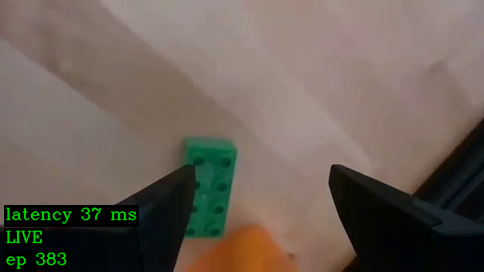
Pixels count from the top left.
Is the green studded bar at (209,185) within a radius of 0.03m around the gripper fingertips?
no
